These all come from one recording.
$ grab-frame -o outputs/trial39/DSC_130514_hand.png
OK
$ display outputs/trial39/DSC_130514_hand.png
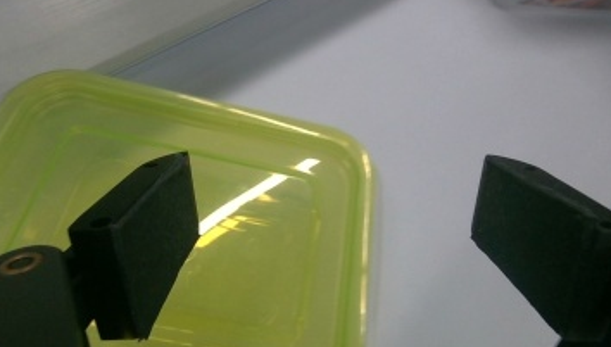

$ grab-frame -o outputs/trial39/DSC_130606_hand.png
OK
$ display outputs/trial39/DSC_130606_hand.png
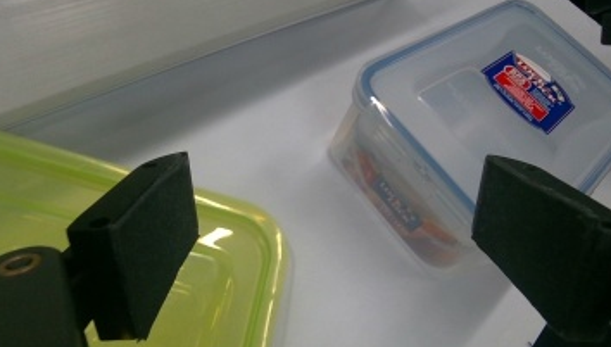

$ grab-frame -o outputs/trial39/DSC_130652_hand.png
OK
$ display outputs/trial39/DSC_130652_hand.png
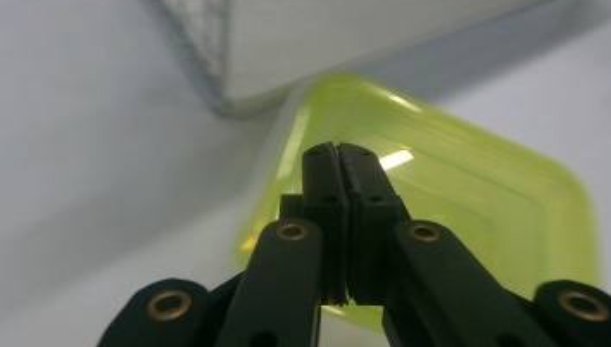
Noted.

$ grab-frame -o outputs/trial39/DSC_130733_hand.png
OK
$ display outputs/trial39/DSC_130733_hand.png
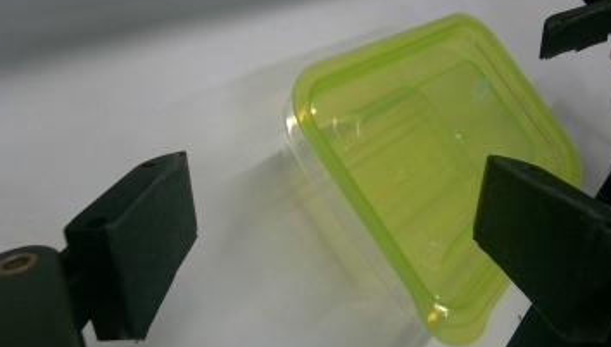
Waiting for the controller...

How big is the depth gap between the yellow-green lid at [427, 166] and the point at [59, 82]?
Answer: 7.1 cm
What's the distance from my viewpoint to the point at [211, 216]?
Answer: 15.4 cm
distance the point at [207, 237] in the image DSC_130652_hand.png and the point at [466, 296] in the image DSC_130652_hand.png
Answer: 14.4 cm
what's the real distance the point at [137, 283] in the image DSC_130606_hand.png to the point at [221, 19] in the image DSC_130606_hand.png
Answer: 23.0 cm
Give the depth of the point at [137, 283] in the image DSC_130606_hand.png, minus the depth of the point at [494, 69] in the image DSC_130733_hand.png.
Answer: -13.3 cm
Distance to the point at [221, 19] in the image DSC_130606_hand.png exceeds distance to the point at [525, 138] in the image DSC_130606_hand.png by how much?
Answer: 6.0 cm
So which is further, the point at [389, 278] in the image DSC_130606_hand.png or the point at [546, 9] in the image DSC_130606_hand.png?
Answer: the point at [546, 9] in the image DSC_130606_hand.png
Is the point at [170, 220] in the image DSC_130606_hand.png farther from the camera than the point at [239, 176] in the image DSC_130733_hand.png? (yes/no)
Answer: no
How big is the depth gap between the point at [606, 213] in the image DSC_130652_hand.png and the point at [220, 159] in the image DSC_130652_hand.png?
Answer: 4.6 cm
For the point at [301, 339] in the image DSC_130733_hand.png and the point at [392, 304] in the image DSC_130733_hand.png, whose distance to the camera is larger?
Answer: the point at [392, 304] in the image DSC_130733_hand.png
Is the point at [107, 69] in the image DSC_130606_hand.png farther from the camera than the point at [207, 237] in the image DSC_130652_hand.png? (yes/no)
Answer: yes
